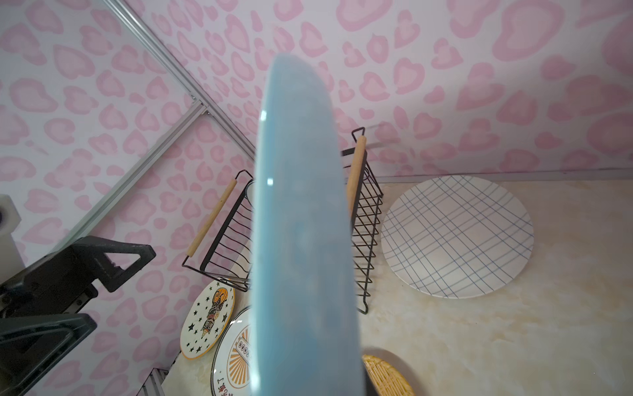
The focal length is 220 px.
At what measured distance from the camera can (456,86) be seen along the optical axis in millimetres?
387

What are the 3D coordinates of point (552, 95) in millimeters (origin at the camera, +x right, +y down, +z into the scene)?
(358, -146, 334)

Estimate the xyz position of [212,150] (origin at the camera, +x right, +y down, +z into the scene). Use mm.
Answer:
(-371, -163, 799)

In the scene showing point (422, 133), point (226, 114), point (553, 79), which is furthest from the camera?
point (226, 114)

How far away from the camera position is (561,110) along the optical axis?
1.121ft

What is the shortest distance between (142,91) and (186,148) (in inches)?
7.15

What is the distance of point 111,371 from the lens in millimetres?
627

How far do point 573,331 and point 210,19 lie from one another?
2.732 ft

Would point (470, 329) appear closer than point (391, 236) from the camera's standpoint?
Yes

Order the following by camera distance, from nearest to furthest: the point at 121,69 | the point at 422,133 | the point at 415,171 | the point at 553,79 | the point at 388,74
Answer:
the point at 553,79
the point at 388,74
the point at 422,133
the point at 415,171
the point at 121,69

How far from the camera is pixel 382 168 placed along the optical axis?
0.63 meters

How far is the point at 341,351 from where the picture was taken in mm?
55

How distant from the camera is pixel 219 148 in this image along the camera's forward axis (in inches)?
32.28

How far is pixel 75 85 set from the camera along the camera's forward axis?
0.56 metres

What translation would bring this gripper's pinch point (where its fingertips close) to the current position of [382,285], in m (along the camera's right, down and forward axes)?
(0.138, 0.114, 0.355)

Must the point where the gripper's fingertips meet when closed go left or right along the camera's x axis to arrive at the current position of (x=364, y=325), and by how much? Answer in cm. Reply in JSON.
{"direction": "right", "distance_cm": 9.6}

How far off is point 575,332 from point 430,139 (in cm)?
35.9

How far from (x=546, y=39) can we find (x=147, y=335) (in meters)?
1.09

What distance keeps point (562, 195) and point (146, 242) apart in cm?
98.6

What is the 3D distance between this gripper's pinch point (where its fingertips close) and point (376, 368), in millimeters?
351

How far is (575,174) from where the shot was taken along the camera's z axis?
38.6cm

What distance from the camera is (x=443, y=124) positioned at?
1.474 ft

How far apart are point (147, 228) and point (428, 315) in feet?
2.53

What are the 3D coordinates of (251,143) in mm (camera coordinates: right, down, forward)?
(-249, -203, 863)

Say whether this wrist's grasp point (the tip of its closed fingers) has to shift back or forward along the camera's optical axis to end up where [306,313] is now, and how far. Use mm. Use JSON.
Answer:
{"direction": "back", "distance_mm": 38}

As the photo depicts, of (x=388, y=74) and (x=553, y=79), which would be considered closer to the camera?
(x=553, y=79)

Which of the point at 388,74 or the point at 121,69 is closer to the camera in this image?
the point at 388,74
